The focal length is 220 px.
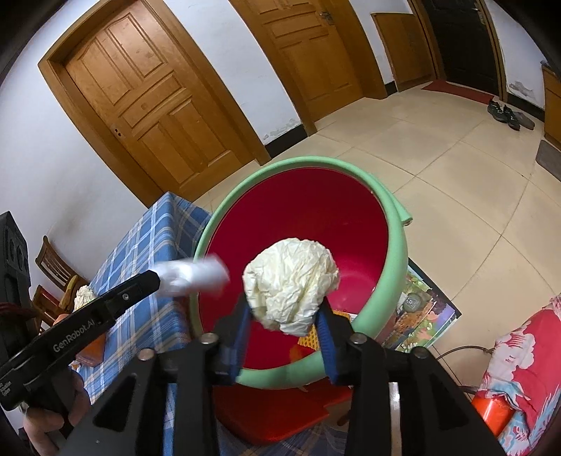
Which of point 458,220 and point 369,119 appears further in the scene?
point 369,119

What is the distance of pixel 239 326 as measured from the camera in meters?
0.088

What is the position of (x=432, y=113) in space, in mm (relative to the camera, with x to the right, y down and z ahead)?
(1140, -980, 1091)

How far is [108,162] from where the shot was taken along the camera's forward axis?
3.487 ft

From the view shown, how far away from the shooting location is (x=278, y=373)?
12.2cm

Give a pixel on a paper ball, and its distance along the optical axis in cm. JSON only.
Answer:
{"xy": [290, 283], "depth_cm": 10.0}

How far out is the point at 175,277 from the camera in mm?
176

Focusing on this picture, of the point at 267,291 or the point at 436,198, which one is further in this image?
the point at 436,198

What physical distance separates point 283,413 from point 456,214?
2.889 ft

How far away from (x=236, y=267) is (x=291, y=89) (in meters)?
1.515

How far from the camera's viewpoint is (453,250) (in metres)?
0.577

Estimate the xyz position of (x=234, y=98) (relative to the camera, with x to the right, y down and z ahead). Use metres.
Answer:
(-0.312, -0.977, 1.188)

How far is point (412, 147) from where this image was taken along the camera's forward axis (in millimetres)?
977

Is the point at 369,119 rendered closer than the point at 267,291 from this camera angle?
No

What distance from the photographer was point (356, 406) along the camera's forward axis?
1.89 inches

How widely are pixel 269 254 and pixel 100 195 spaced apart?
1.738m

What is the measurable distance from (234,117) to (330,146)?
686 mm

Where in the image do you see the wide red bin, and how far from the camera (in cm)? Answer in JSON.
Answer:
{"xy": [302, 210], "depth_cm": 30.7}

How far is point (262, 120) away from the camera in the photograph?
1.357 meters
